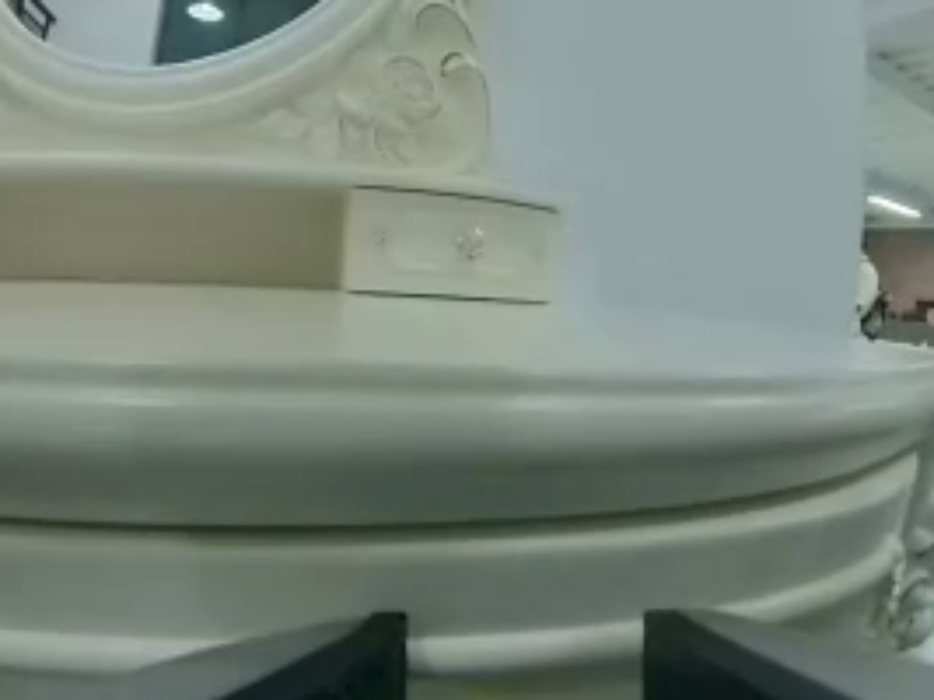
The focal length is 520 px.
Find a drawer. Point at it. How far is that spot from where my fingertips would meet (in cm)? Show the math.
Where the fingertips would meet: at (569, 610), depth ≈ 11.0 cm
Drawer: at (411, 243), depth ≈ 37.9 cm
Ahead = object depth - fingertip depth = 37.9 - 11.0 = 26.9 cm
Right of the fingertips ≈ -9.9 cm
Down from the fingertips ≈ -14.6 cm
Straight-line distance = √(ahead² + right² + down²) = √(26.9² + (-9.9)² + (-14.6)²) = 32.2 cm
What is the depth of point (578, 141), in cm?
56.8
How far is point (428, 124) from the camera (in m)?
0.468
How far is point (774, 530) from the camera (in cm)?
11.2
